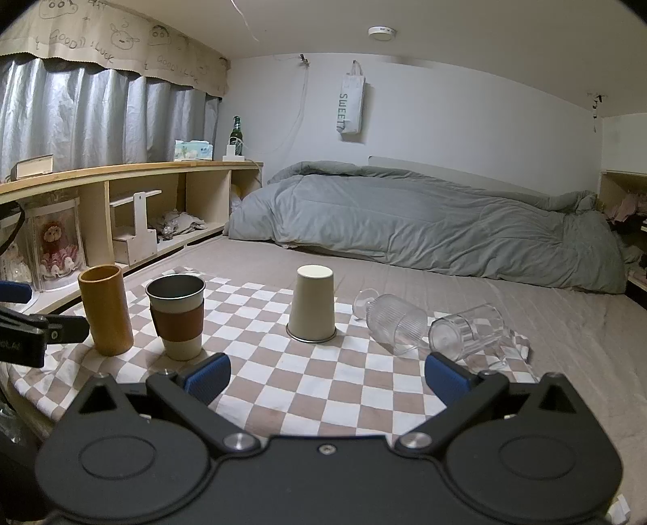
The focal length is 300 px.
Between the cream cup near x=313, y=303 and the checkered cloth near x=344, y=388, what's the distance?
13.9 centimeters.
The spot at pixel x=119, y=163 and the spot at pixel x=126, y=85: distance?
32.5 centimeters.
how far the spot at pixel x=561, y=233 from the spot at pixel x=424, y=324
123.8 centimeters.
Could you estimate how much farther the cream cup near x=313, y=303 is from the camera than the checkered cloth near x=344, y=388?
8.4 centimeters.
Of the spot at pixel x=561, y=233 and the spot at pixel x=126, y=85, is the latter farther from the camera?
No.
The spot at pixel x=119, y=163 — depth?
89.5 centimeters.
